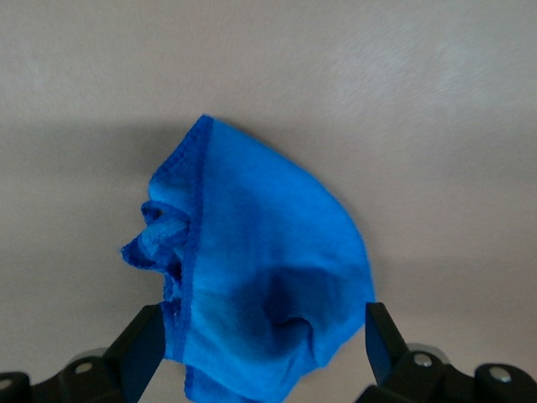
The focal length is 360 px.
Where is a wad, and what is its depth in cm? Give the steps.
Position in the image: (258, 301)
Edge pixels: (148, 190), (328, 361)
Size in the image = √((328 − 148)² + (361 − 190)²) = 248 px
Real size ≈ 13.5 cm
Distance from the camera = focal length × real size / size in the image = 360 × 13.5 / 248 = 19.6 cm
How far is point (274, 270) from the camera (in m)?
0.189
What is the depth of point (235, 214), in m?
0.185
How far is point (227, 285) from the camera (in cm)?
17.8
